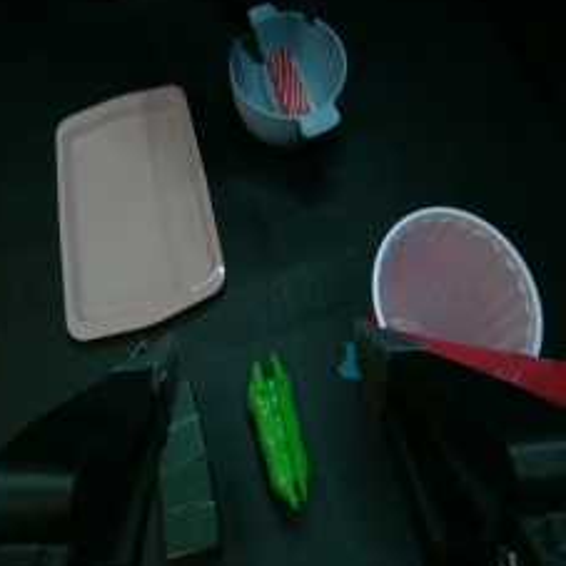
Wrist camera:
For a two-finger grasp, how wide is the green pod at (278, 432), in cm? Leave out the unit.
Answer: 3.4
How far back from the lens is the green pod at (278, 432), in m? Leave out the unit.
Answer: 0.300
